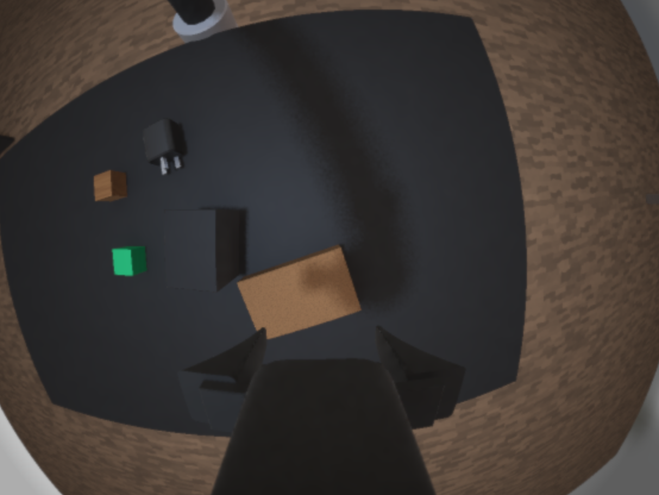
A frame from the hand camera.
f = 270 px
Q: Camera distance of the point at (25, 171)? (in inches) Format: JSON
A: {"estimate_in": 11.4}
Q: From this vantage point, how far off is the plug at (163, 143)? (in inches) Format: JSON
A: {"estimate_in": 10.7}
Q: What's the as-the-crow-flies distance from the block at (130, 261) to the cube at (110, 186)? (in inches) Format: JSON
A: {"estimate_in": 4.2}
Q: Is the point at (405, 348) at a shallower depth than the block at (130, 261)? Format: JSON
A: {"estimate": true}
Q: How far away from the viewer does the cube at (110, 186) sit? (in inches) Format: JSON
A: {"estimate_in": 10.9}
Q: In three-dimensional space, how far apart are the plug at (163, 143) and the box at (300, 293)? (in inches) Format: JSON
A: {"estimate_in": 9.7}
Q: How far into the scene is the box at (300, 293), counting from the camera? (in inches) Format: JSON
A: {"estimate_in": 12.0}
